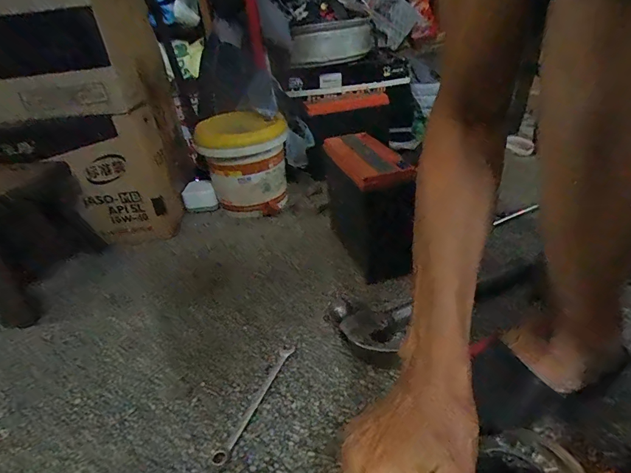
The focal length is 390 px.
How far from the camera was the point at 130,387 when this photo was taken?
17.87 inches

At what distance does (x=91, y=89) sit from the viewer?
57.3cm

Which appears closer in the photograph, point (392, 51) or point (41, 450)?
point (41, 450)

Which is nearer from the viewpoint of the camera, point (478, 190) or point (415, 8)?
point (478, 190)

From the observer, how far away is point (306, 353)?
1.540 feet

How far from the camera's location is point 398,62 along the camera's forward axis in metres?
0.929

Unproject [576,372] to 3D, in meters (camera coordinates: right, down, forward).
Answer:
(0.220, 0.115, 0.326)

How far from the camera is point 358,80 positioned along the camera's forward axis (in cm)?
96.2

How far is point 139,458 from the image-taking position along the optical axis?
38.0 cm

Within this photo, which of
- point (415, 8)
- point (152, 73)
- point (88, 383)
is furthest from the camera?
point (415, 8)

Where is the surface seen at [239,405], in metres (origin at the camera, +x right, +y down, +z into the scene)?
(-0.083, 0.183, 0.419)

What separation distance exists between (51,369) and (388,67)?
888mm

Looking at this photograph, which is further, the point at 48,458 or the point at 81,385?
the point at 81,385

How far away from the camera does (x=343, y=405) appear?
1.324 ft

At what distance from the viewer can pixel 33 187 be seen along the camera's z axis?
23.96 inches

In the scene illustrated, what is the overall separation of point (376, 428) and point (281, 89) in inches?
32.31

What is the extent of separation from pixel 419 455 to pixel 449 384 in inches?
1.88

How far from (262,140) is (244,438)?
1.755 ft

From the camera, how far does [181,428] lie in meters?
0.404

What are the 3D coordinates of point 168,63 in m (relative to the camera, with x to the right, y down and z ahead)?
(-0.300, -0.352, 0.785)

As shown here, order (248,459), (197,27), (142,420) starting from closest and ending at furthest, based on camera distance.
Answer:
(248,459), (142,420), (197,27)

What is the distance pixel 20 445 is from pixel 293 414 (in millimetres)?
292

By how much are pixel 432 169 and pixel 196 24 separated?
75.9 centimetres
